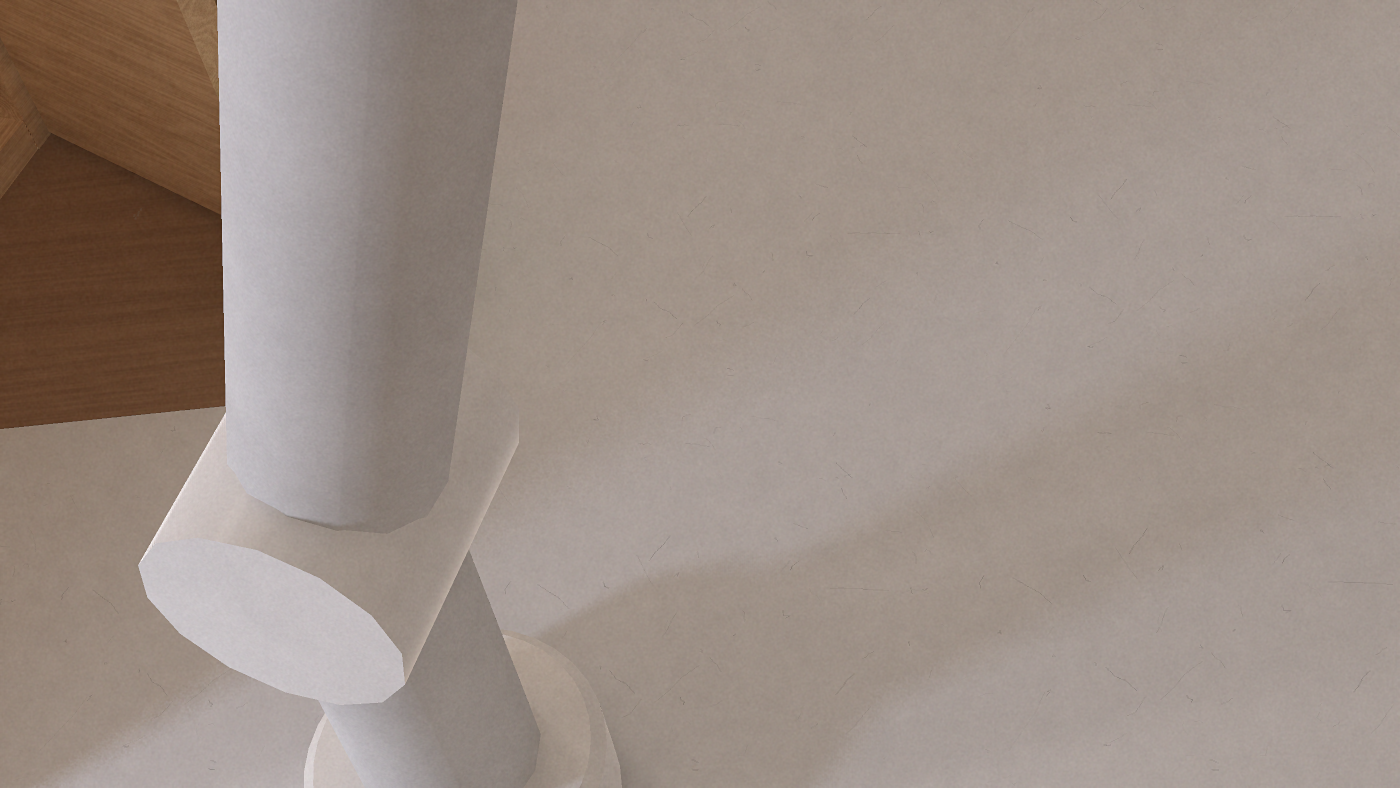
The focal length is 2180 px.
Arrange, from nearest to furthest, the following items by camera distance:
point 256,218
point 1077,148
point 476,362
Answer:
point 256,218 → point 476,362 → point 1077,148

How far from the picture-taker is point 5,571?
2.485 feet

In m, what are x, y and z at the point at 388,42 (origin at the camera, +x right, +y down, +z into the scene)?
(-0.053, -0.059, 0.368)

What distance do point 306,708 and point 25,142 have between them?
12.20 inches

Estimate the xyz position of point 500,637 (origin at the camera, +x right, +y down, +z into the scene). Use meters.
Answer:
(-0.055, 0.067, 0.601)

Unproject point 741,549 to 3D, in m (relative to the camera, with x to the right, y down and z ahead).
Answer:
(0.014, 0.051, 0.719)

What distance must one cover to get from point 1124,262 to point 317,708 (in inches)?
12.57

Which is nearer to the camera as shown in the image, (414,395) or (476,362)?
(414,395)

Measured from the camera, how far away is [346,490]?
0.492 meters

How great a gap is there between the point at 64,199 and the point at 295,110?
1.713ft

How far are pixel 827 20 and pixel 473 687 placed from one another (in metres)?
0.385

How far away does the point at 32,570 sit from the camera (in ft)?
2.481

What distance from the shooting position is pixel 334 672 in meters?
0.537

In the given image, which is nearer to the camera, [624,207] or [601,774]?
[601,774]

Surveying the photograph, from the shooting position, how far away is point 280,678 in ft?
1.805

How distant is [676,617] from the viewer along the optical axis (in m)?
0.706

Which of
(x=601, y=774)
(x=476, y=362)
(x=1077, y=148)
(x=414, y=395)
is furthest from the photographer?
(x=1077, y=148)

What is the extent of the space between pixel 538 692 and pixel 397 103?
1.004 ft

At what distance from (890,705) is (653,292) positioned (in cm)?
19.6

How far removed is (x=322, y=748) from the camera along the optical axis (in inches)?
25.69

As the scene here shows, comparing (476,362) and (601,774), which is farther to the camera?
(601,774)

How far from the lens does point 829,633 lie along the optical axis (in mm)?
694

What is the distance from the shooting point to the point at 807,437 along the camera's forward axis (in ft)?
2.443
